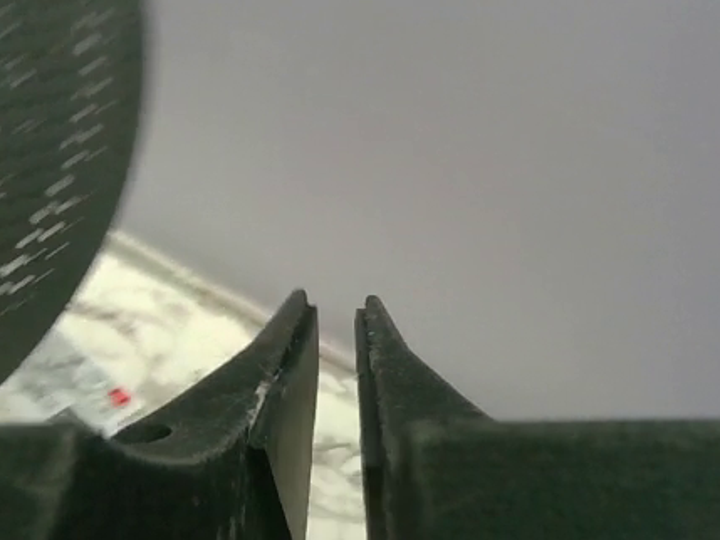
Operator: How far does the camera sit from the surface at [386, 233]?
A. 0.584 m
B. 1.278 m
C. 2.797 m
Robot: A. 0.584 m
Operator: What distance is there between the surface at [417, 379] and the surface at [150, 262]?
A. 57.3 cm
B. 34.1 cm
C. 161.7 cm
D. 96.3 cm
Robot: A. 57.3 cm
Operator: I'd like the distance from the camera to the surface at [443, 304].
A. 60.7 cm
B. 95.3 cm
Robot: A. 60.7 cm
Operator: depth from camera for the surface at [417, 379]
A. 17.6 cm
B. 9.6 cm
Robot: B. 9.6 cm
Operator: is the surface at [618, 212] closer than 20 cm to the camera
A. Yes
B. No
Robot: B. No
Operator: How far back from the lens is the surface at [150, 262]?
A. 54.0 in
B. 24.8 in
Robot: B. 24.8 in
